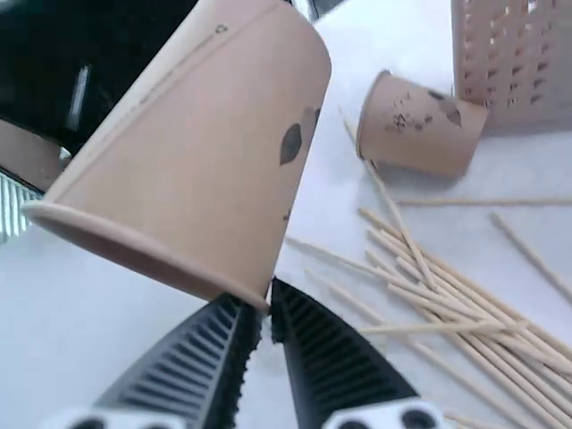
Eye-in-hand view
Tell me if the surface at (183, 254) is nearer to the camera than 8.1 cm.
No
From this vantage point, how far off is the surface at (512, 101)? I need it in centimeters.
Approx. 31.4 cm
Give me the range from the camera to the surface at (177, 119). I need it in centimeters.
Approx. 13.5 cm
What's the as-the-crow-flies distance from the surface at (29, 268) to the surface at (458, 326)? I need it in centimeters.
Approx. 46.4 cm
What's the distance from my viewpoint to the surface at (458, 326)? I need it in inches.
Approx. 10.8 in
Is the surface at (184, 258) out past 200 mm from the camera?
No
